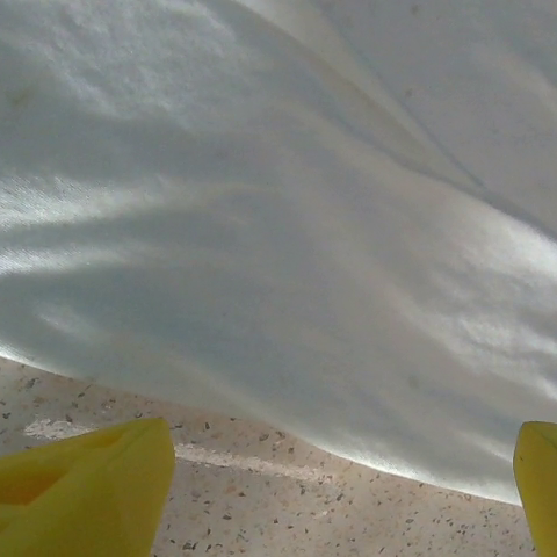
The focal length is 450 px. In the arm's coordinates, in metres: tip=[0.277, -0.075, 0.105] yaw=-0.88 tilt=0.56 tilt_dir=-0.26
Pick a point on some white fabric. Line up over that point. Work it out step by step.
White fabric: pixel (397, 231)
Spot straight below the gripper: (233, 332)
Error right in the image ≈ 0.074 m
Error up in the image ≈ 0.038 m
Image right, in the arm's axes = (cos(yaw), sin(yaw)) = (cos(-0.88), sin(-0.88)) = (0.637, -0.771)
Image up, in the arm's axes = (-sin(yaw), cos(yaw)) = (0.771, 0.637)
Move = error right × image right + error up × image up = 0.074 × (0.637, -0.771) + 0.038 × (0.771, 0.637) = (0.076, -0.033) m
New position = tip + move = (0.277, -0.075) + (0.076, -0.033) = (0.353, -0.108) m
Length of the move = √(0.076² + (-0.033)²) = 0.083 m
Already lined up (within 0.02 m)? 0.083 ≥ 0.02, so no
